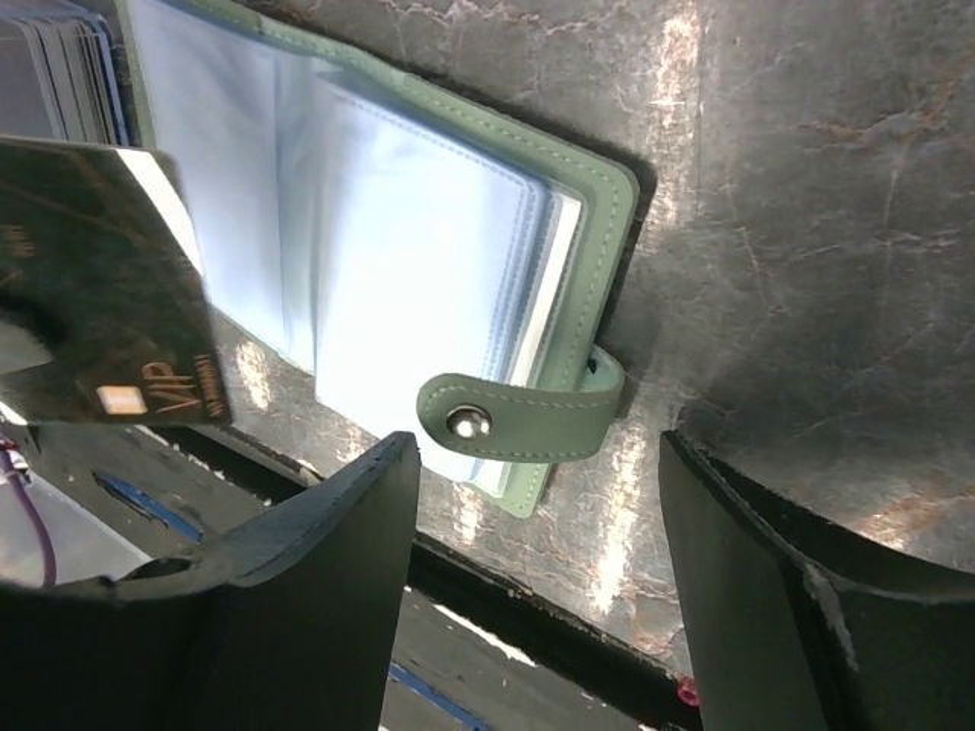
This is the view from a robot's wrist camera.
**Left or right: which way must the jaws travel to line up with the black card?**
left

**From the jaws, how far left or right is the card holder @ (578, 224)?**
right by 0.8 cm

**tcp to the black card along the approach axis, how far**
2.3 cm

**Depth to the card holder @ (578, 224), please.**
13.4 cm

